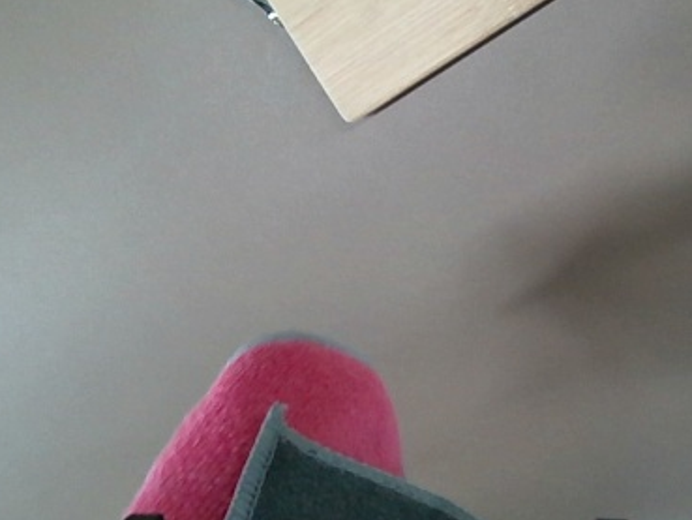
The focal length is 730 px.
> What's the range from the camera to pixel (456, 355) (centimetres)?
41.2
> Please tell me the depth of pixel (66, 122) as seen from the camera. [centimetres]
45.5
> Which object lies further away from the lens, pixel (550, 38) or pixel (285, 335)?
pixel (285, 335)
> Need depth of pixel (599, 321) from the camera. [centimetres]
37.2
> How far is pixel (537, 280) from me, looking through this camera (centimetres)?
37.8
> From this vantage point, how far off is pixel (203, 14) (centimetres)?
39.5
